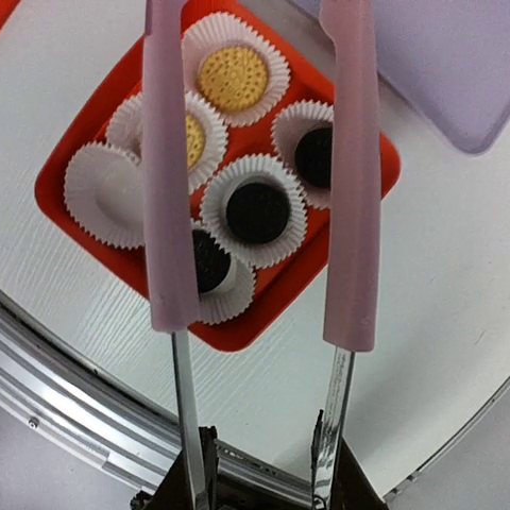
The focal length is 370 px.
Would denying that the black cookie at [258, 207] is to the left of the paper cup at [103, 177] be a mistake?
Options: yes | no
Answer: no
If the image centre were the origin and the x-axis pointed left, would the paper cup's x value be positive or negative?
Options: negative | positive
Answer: positive
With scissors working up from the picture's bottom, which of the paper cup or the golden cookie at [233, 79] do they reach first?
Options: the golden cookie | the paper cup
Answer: the paper cup
